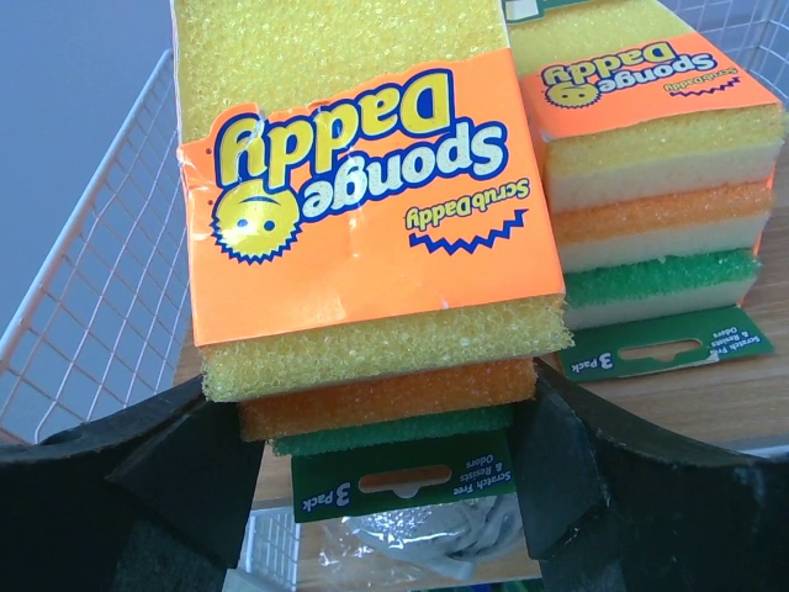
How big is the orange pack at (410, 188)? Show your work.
True size ~ 7.1 cm
Edges: (188, 221), (537, 170)
Size in pixels = sqrt((537 - 188)**2 + (221 - 170)**2) = 353 px
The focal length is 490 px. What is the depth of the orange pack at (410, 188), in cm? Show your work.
Distance = focal length * true size / size in pixels = 490 * 7.1 / 353 = 9.9 cm
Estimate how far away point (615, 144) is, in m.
0.14
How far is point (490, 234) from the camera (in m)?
0.09
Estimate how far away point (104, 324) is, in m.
0.15
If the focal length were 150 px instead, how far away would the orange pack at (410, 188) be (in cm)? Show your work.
Distance = focal length * true size / size in pixels = 150 * 7.1 / 353 = 3.0 cm
